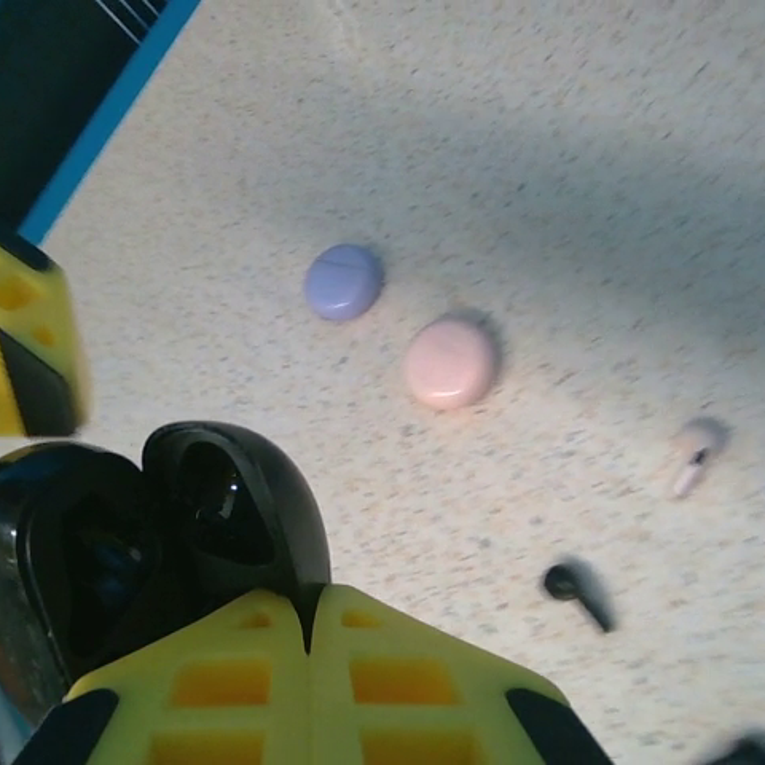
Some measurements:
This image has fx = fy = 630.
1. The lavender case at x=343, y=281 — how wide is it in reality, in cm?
The lavender case at x=343, y=281: about 4.9 centimetres.
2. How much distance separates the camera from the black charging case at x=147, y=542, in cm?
Depth: 9.3 centimetres.
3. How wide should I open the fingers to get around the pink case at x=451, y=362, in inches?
The pink case at x=451, y=362: about 1.8 inches.
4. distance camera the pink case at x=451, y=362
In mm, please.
Maybe 319 millimetres.
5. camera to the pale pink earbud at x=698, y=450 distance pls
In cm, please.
25.4 centimetres or so.
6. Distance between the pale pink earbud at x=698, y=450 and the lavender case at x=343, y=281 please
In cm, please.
Just about 20.3 centimetres.
